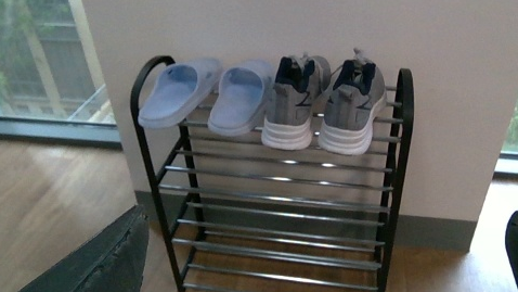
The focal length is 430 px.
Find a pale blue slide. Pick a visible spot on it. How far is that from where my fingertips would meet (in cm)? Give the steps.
Where the fingertips would meet: at (326, 221), depth: about 10.0 cm
Pale blue slide: at (185, 84), depth: about 75.7 cm
Ahead = object depth - fingertip depth = 75.7 - 10.0 = 65.7 cm
Right of the fingertips: about -19.5 cm
Down from the fingertips: about -9.3 cm
Distance = sqrt(ahead^2 + right^2 + down^2) = sqrt(65.7^2 + (-19.5)^2 + (-9.3)^2) = 69.2 cm
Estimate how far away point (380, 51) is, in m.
0.80
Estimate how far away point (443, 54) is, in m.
0.79
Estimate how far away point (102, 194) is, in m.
1.39
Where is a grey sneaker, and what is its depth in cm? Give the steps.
Position in the image: (303, 78)
Edge pixels: (279, 148), (308, 57)
Apparent size = sqrt((308 - 279)^2 + (148 - 57)^2) = 96 px
True size: about 15.6 cm
Depth = focal length * true size / apparent size = 430 * 15.6 / 96 = 69.9 cm
